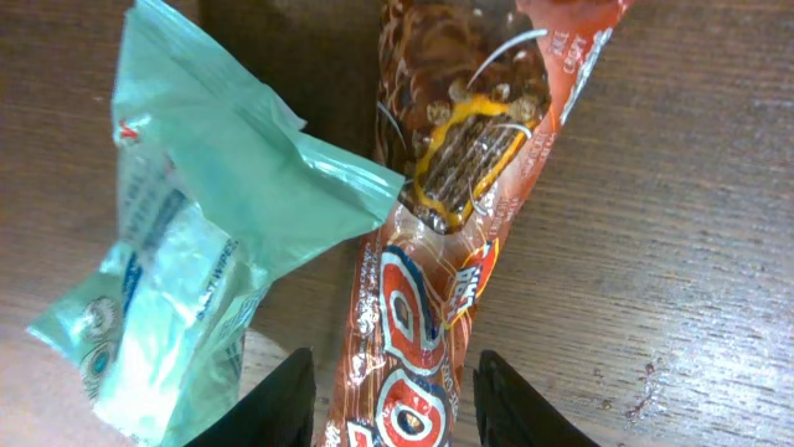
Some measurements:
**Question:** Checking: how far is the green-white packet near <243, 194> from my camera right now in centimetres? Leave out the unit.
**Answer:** 8.2

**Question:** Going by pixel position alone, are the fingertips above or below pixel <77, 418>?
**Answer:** above

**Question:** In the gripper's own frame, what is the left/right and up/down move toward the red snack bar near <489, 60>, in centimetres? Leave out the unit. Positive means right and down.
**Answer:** 1.8, -6.7

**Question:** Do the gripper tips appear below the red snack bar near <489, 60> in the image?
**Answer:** yes

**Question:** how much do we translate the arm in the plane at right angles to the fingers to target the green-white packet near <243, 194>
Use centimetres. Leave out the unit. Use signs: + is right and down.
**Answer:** -3.0, -4.2

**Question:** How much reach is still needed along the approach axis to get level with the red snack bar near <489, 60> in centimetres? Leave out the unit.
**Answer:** 0.8

